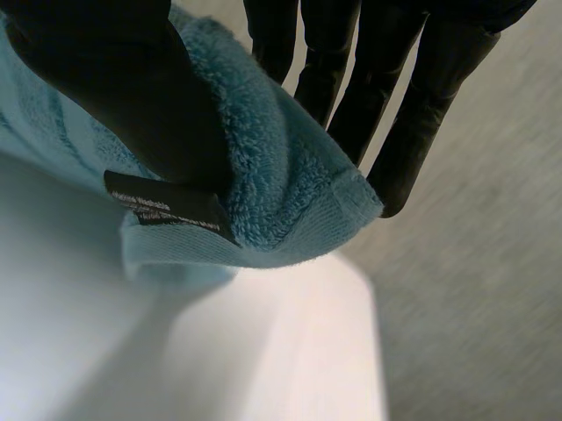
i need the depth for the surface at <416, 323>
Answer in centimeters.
It's roughly 72.4 centimeters from the lens.
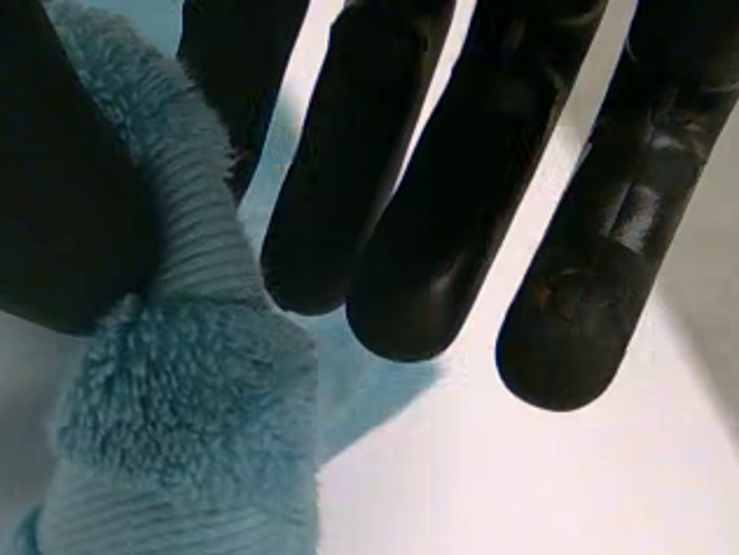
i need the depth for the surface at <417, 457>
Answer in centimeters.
It's roughly 42.8 centimeters from the lens.
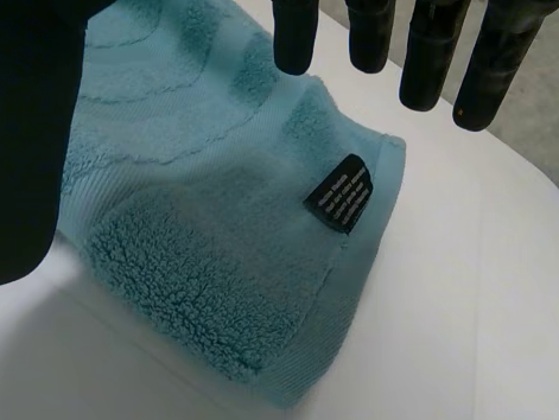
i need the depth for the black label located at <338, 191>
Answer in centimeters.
It's roughly 23.8 centimeters from the lens.
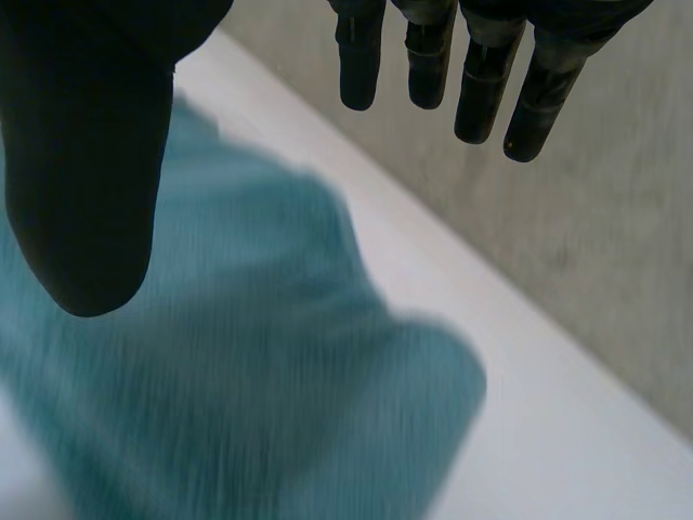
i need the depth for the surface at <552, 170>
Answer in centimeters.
It's roughly 56.3 centimeters from the lens.
